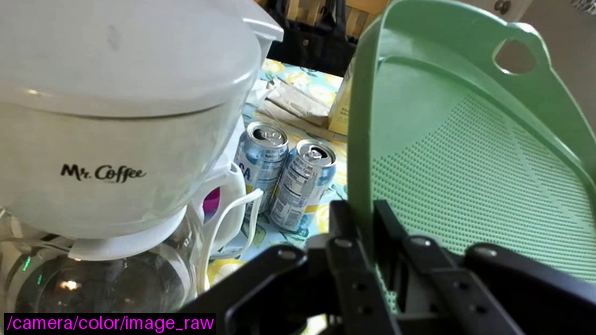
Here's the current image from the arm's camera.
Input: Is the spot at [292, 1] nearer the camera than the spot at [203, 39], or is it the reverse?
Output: the spot at [203, 39]
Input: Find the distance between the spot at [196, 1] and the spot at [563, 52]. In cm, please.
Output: 197.3 centimetres
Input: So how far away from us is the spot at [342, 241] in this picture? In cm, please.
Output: 12.8 centimetres
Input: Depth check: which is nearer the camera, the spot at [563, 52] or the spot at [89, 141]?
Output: the spot at [89, 141]
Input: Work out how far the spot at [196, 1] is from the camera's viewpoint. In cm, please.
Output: 22.4 centimetres
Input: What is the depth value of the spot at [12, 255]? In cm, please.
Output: 24.4 centimetres
